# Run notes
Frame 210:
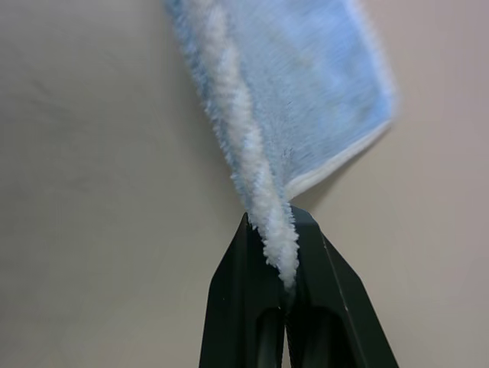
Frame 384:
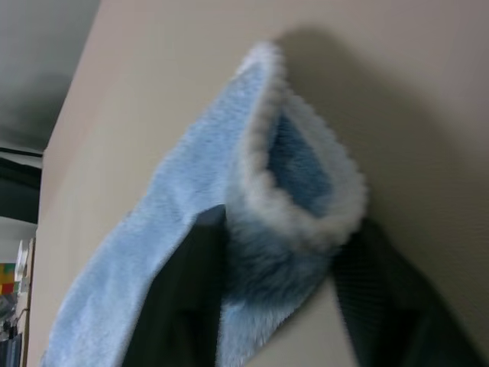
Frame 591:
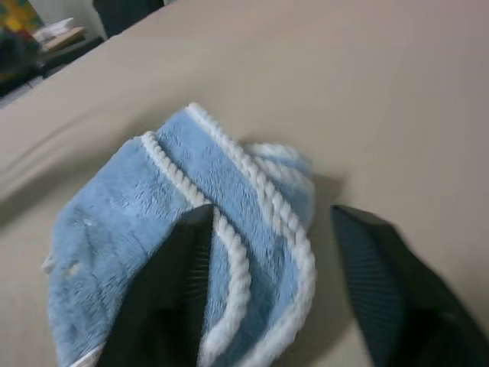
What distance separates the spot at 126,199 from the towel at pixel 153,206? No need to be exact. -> My estimate is 2 cm.
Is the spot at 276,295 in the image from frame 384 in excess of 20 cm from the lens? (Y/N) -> N.
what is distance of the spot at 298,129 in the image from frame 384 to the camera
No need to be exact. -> It's roughly 9 cm from the lens.
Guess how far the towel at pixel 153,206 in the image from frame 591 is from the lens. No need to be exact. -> About 17 cm from the camera.
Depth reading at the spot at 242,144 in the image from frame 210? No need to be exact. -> That's 7 cm.
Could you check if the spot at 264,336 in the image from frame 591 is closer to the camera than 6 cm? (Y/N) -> N.
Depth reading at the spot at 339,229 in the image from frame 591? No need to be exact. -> Around 10 cm.
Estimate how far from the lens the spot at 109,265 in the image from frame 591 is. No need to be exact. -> Somewhere near 16 cm.
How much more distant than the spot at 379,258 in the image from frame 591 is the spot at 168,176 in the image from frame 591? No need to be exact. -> Estimated 11 cm.
